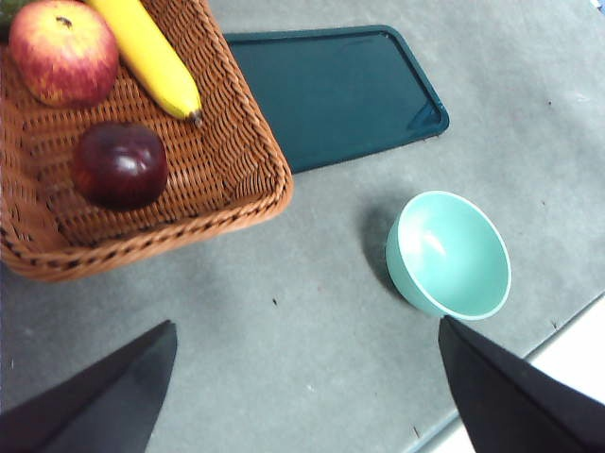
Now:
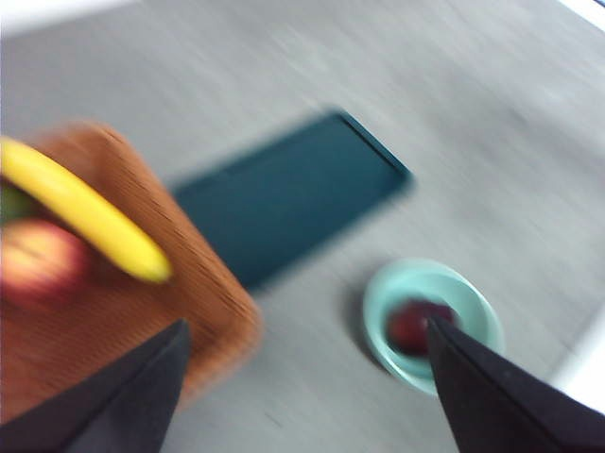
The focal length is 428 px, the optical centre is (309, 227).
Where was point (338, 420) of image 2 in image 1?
[334, 320]
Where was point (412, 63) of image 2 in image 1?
[468, 17]
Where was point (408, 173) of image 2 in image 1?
[445, 114]
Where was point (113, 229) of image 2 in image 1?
[150, 44]
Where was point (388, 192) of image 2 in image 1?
[424, 125]
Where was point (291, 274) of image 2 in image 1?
[315, 169]
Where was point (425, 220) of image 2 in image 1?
[451, 164]
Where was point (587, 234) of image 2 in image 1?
[585, 227]
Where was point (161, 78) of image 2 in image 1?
out of view
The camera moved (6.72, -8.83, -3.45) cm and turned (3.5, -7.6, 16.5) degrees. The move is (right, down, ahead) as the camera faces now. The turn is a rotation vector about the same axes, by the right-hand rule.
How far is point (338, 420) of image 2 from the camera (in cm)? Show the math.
Match in image 1: (334, 320)
Lens distortion: small
Without the rotation = (334, 320) rotated by (-3.5, 7.6, -16.5) degrees = (422, 330)
Disparity in y = 330 - 420 = -90 px
Pixels from centre = 330 - 227 = 103 px
Depth = (focal length × move down - pixels from centre × move ahead) / disparity = (428 × (-8.83) - 103 × (-3.45)) / (-90) = (-3779.24 - (-355.35)) / (-90) = -3423.89 / (-90) = 38.0 cm
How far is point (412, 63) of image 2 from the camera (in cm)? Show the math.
Match in image 1: (468, 17)
Lens distortion: small
Without the rotation = (468, 17) rotated by (-3.5, 7.6, -16.5) degrees = (464, -6)
Disparity in y = -6 - 63 = -69 px
Pixels from centre = -6 - 227 = -233 px
Depth = (focal length × move down - pixels from centre × move ahead) / disparity = (428 × (-8.83) - (-233) × (-3.45)) / (-69) = (-3779.24 - 803.85) / (-69) = -4583.09 / (-69) = 66.4 cm
